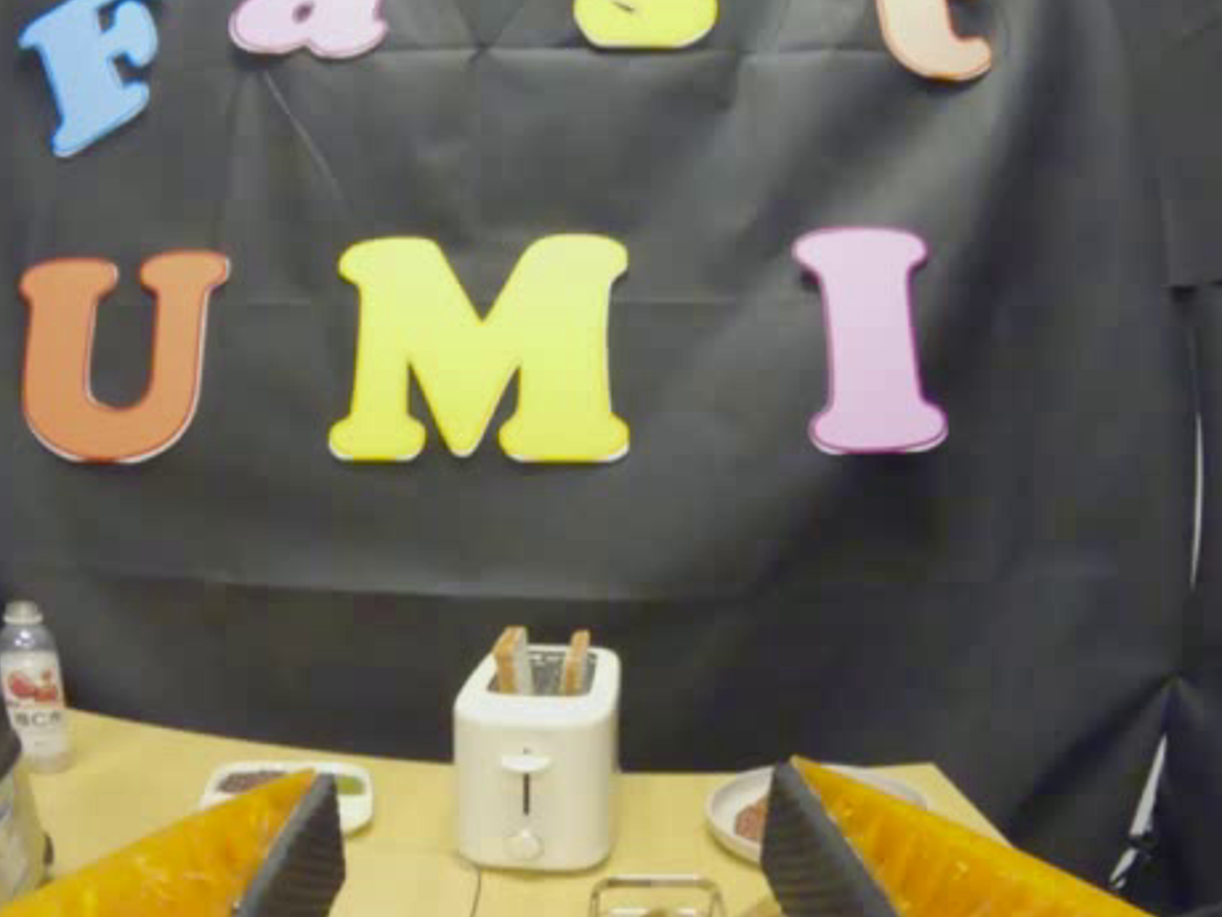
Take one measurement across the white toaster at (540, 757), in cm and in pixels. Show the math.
Real size: about 11.9 cm
Opposite edges: (455, 754), (615, 761)
Apparent size = sqrt((615 - 455)^2 + (761 - 754)^2) = 160 px
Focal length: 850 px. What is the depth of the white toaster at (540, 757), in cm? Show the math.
Depth = focal length * real size / apparent size = 850 * 11.9 / 160 = 63.2 cm
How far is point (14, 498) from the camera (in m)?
0.935
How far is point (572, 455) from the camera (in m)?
0.965
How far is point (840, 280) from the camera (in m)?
0.939
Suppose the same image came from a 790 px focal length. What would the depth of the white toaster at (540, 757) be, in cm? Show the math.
Depth = focal length * real size / apparent size = 790 * 11.9 / 160 = 58.8 cm
